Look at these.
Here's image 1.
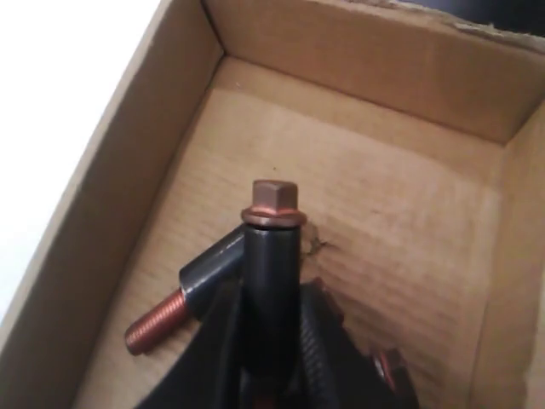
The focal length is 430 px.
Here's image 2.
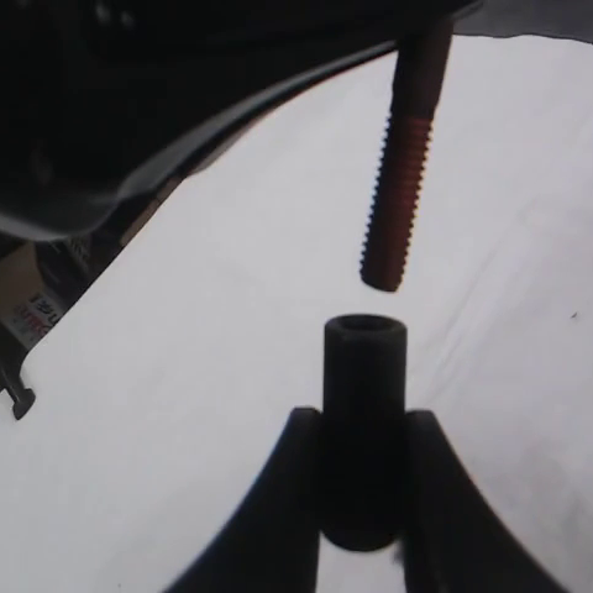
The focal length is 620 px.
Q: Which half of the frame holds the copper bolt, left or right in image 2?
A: Right.
